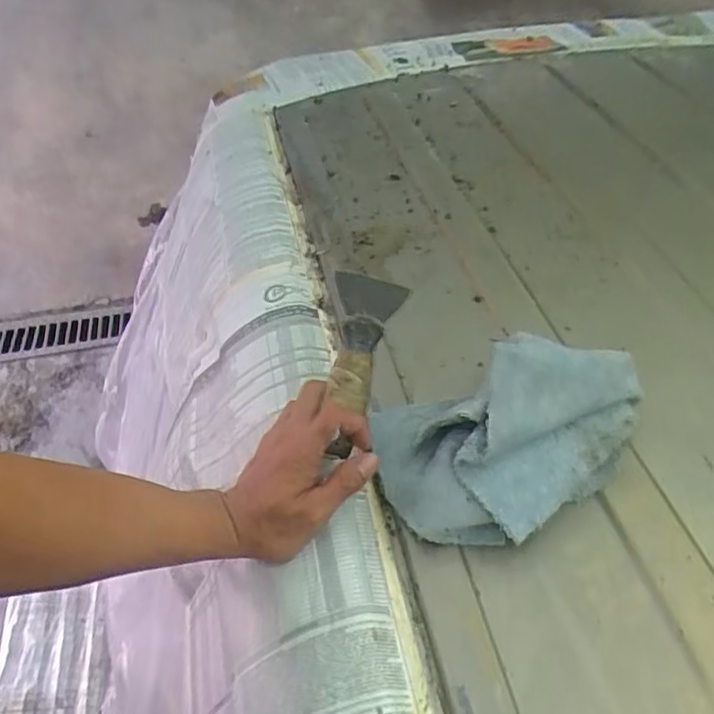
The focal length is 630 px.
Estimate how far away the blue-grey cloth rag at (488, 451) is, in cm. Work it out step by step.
Opposite edges: (392, 508), (635, 370)
Real size across the line of sight: about 20.9 cm
Size in pixels = sqrt((635 - 392)^2 + (508 - 370)^2) = 279 px
Distance = focal length * real size / size in pixels = 630 * 20.9 / 279 = 47.2 cm
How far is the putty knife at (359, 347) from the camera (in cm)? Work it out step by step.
Opposite edges: (386, 281), (327, 457)
Real size across the line of sight: about 14.2 cm
Size in pixels = sqrt((386 - 327)^2 + (457 - 281)^2) = 186 px
Distance = focal length * real size / size in pixels = 630 * 14.2 / 186 = 48.1 cm
